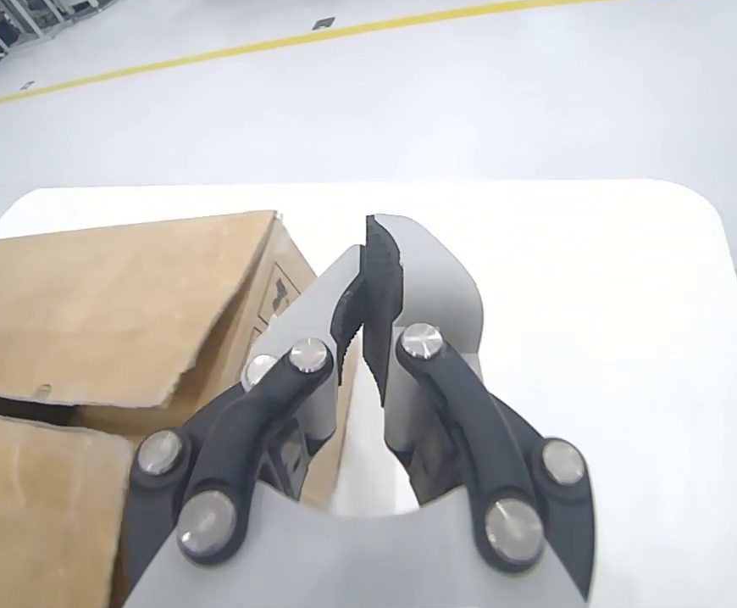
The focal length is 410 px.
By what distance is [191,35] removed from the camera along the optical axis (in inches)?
98.91

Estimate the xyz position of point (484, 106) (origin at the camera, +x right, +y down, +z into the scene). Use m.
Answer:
(0.406, -0.695, 1.360)

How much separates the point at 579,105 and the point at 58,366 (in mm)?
1496

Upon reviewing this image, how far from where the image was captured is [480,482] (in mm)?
66

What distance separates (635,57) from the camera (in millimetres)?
1267

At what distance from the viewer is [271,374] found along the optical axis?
0.278 feet

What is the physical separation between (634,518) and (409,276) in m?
0.243

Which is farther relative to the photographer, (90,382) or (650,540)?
(650,540)

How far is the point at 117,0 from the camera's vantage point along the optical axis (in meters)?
3.592

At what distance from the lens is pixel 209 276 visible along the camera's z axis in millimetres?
200

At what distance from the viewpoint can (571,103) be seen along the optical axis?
125.1 cm

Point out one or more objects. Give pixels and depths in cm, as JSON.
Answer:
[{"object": "box", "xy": [82, 292], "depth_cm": 22.3}]

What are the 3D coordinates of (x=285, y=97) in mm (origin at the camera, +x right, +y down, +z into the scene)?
(-391, -931, 1753)

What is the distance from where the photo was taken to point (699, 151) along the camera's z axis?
1031mm

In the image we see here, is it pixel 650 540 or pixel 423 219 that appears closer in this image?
pixel 650 540

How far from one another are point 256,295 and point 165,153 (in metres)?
1.969

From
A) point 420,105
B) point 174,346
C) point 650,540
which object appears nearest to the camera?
point 174,346

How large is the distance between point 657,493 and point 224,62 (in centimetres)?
259.4
